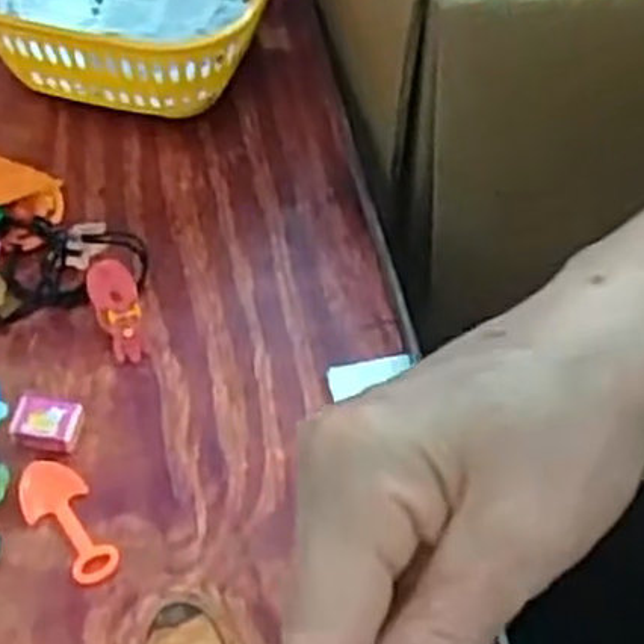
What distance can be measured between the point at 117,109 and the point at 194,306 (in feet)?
0.368

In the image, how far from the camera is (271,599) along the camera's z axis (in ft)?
1.157

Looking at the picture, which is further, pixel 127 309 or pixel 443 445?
pixel 127 309

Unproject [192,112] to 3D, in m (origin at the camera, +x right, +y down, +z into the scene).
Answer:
(-0.056, -0.091, 0.472)

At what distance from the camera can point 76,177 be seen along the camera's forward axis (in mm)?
464

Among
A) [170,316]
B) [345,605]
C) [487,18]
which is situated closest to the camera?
[345,605]

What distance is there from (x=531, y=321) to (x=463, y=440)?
43 mm

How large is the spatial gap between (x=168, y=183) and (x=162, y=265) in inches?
1.93

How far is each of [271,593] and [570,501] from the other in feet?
0.468

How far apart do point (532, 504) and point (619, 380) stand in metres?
0.036

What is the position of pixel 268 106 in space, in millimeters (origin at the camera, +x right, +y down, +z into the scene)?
(-25, -99, 501)

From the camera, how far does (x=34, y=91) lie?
48.5 cm

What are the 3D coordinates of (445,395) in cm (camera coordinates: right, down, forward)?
(2.7, 1.6, 23.9)

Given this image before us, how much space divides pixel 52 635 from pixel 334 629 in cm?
14.7

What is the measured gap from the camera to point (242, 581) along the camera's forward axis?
35.4 cm

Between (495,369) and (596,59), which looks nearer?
(495,369)

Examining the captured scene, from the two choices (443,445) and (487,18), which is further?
(487,18)

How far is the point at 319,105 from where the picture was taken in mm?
505

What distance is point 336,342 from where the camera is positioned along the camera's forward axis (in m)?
0.415

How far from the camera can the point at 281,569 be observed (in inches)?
14.09

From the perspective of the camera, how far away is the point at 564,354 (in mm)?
248

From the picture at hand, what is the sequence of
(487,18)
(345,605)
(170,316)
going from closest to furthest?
1. (345,605)
2. (487,18)
3. (170,316)

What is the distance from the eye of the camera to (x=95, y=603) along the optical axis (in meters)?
0.350
